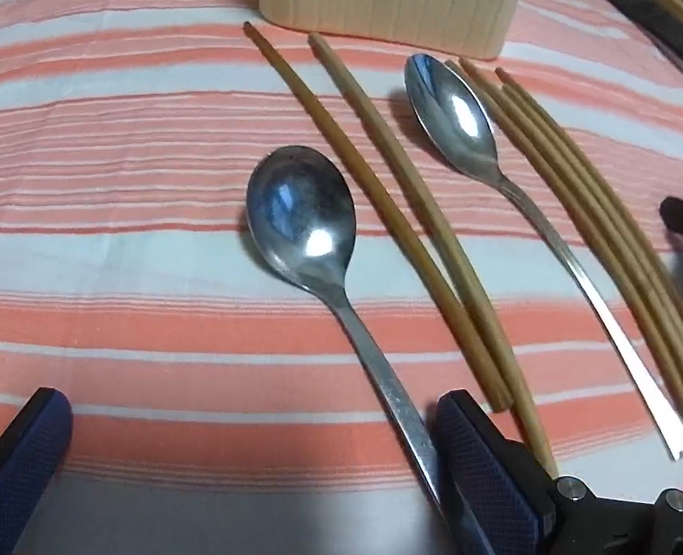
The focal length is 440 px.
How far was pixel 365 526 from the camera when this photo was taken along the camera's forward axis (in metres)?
0.097

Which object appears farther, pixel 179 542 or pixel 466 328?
pixel 466 328

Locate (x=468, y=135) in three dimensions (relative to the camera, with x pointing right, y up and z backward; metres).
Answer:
(0.054, 0.057, -0.170)

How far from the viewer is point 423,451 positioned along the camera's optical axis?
0.110 m

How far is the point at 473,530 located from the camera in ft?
0.326

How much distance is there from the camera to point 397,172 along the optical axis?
167 mm

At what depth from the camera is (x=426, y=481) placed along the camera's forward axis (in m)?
0.106

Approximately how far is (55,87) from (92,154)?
0.066 m

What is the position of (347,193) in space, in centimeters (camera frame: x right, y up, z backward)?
(0.2, 2.6, -13.7)

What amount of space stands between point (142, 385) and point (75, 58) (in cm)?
19.4

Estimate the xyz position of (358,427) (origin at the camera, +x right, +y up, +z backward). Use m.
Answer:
(0.006, -0.039, -0.112)

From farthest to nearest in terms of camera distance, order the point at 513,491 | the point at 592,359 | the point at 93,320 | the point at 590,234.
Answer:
1. the point at 590,234
2. the point at 592,359
3. the point at 93,320
4. the point at 513,491

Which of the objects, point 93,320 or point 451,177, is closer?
point 93,320

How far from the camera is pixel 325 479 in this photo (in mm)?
103

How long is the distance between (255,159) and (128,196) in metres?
0.050

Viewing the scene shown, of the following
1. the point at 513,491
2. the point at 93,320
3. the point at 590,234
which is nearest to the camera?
the point at 513,491

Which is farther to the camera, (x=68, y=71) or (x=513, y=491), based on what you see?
(x=68, y=71)

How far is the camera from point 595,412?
0.409ft

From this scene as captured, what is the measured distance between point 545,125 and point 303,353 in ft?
0.586

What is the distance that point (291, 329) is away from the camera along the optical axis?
0.407ft

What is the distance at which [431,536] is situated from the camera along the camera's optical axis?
0.321 feet

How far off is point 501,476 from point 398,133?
14.5 centimetres

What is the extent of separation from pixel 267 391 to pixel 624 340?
0.134m
